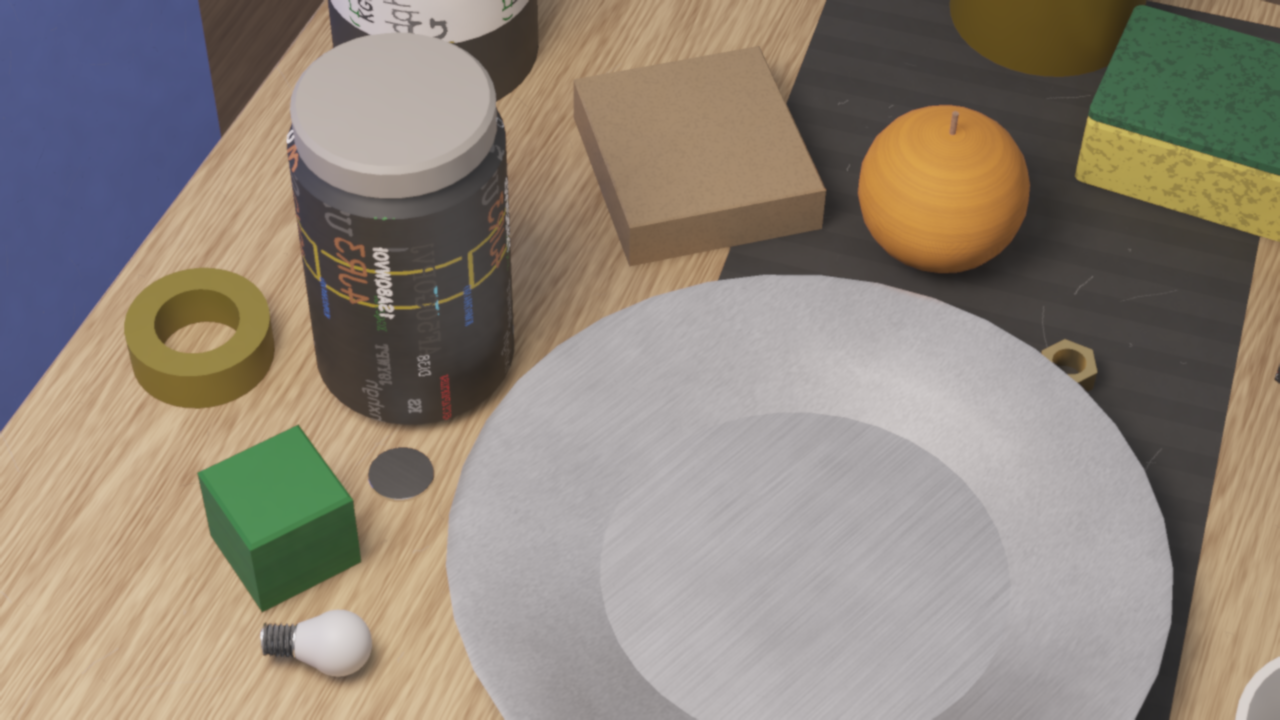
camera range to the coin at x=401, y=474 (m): 0.864
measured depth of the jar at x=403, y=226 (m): 0.794
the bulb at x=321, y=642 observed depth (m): 0.796
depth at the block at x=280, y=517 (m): 0.805
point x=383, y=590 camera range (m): 0.834
